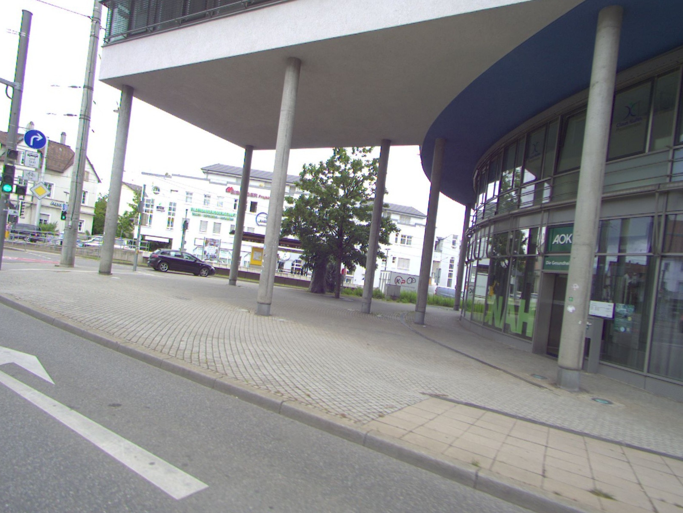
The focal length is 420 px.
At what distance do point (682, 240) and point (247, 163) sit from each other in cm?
1757

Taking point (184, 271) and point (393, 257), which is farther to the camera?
point (393, 257)

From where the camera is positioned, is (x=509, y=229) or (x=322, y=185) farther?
(x=322, y=185)

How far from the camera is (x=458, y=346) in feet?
38.5

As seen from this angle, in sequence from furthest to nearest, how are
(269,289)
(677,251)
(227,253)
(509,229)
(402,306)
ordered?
(227,253), (402,306), (509,229), (269,289), (677,251)

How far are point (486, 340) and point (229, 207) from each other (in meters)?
45.2

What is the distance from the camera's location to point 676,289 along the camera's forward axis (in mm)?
9069

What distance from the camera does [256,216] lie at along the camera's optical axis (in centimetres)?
5425

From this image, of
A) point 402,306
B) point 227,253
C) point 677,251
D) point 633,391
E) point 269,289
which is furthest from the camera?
point 227,253

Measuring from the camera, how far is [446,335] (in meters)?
13.7

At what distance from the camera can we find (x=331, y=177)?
25.2m

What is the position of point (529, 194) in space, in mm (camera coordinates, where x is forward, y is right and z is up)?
(13212, 5791, 1825)

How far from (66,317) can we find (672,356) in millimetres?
11850

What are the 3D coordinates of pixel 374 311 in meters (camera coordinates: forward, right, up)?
(19.39, 1.50, -2.42)

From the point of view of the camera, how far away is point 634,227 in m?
10.2

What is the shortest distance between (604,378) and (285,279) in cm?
3097

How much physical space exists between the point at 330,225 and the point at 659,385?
17139mm

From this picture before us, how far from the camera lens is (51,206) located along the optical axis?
54.4 metres

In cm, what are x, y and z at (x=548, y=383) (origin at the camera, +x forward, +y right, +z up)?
(831, 406, -240)

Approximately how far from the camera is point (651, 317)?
8.90 m

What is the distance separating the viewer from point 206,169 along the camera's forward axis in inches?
2158

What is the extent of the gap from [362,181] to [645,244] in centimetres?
1627

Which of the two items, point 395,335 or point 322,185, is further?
point 322,185
